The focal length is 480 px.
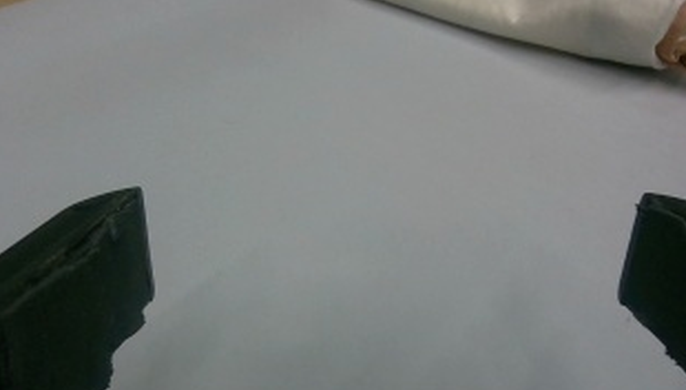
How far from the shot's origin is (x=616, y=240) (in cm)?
16.8

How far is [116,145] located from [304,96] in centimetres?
8.9

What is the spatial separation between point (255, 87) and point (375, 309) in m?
0.139

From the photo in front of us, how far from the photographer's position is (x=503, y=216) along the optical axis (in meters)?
0.177

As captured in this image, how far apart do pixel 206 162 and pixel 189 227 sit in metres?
0.036

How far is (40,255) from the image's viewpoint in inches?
2.53

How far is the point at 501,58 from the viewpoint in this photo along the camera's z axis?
259mm

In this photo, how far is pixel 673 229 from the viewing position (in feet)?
0.250

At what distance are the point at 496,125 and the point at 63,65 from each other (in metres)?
0.233

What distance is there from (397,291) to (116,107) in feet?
0.546

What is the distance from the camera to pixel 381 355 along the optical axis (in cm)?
13.9

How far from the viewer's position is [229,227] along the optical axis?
175 millimetres

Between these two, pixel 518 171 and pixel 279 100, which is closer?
pixel 518 171

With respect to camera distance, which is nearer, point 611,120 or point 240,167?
point 240,167

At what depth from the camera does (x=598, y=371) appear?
0.442 ft

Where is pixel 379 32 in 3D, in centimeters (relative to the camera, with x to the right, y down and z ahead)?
(2.2, -9.6, 28.4)

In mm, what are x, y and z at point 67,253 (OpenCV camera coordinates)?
(-38, 8, 67)

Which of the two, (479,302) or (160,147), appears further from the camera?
(160,147)

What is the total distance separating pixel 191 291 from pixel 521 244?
113 millimetres

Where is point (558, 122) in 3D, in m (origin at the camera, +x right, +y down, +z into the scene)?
(0.098, -0.033, 0.217)

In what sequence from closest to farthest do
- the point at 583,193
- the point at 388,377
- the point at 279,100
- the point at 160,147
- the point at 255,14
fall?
the point at 388,377, the point at 583,193, the point at 160,147, the point at 279,100, the point at 255,14

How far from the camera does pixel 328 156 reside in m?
0.202

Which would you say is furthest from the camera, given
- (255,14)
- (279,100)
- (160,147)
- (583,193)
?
(255,14)
